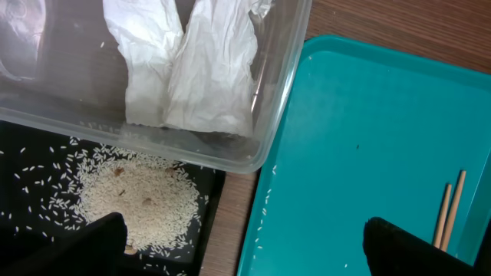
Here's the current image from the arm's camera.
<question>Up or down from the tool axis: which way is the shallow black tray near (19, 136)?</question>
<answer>down</answer>
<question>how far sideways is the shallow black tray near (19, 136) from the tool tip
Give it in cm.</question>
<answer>left: 25.4 cm</answer>
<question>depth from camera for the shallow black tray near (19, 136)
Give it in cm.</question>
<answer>about 27.7 cm</answer>
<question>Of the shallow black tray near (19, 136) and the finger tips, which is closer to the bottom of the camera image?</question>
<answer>the finger tips</answer>
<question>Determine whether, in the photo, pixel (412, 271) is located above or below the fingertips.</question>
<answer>below</answer>
